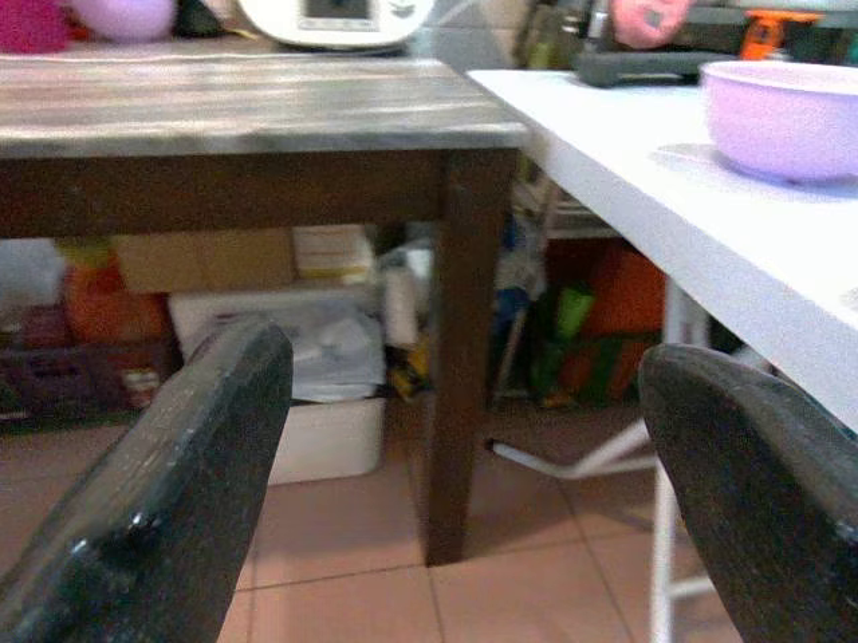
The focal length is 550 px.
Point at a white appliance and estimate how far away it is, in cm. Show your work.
Location: (304, 23)
Opposite edges: (255, 24), (420, 24)
Size in pixels = 420 - 255 = 165 px
Actual size ≈ 21.8 cm
Depth = focal length * actual size / size in pixels = 550 * 21.8 / 165 = 72.7 cm
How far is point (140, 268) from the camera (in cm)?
93.3
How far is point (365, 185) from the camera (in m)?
0.474
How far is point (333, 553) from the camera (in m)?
0.884
